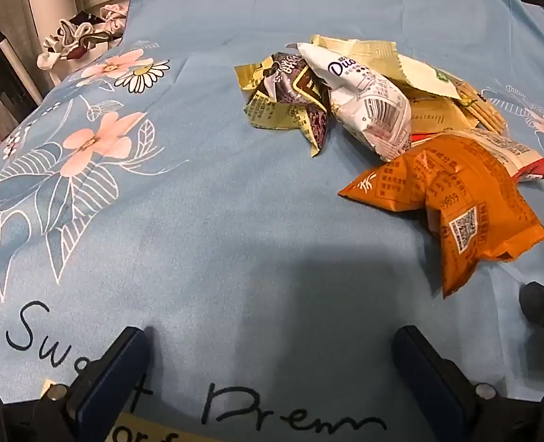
(1) camera to the point at [123, 35] distance pls
Answer in metres. Format: JSON
Solution: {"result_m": 0.409}
(2) How far is the point at [285, 219] located from the point at [440, 163]? Answer in metres. Format: JSON
Solution: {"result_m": 0.076}
(3) Which object lies further away from the lens, the point at [440, 163] or the point at [140, 84]? Format: JSON
Solution: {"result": "point at [140, 84]"}
(4) Quick one: the point at [161, 374] nearer the lens than the point at [72, 81]? Format: JSON
Solution: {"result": true}
(5) Give me the range from the camera to the point at [373, 268]. Answer in metres. Format: JSON
Solution: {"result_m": 0.120}
(6) In this picture, how far from the camera is the point at [285, 219]? Answer in metres. Format: JSON
Solution: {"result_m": 0.139}
